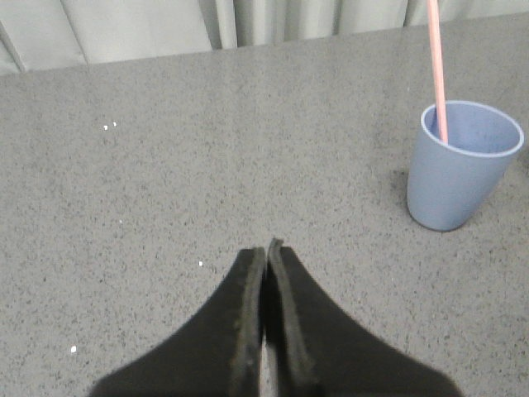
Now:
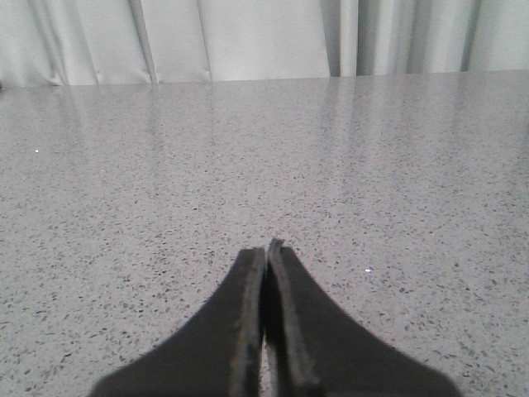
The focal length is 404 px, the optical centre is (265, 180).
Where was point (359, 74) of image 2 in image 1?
[239, 45]
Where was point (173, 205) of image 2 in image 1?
[78, 278]
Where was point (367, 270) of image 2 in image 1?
hidden
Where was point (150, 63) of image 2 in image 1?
[14, 52]
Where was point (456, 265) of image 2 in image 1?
hidden
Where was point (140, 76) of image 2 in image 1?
[6, 67]
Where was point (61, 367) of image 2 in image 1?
out of view
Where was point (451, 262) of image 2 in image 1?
hidden
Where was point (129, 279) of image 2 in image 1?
[57, 375]
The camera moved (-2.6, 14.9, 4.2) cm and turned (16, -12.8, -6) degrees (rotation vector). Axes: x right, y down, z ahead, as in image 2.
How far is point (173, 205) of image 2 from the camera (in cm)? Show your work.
Same point in image 1: (78, 278)
Lens distortion: small
Corrected for the turn = (78, 278) rotated by (-16, 12.8, 6) degrees = (151, 379)
Shift in y = 379 - 205 = 174 px
Pixels from centre = 379 - 180 = 199 px
Depth = (focal length * move down - pixels from centre * move ahead) / shift = (404 * 14.9 - 199 * 4.2) / 174 = (6019.6 - 835.8) / 174 = 5183.8 / 174 = 29.8 cm
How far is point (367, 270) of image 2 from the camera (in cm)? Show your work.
Same point in image 1: hidden, so can't triangulate
Depth by eye: about 22.7 cm
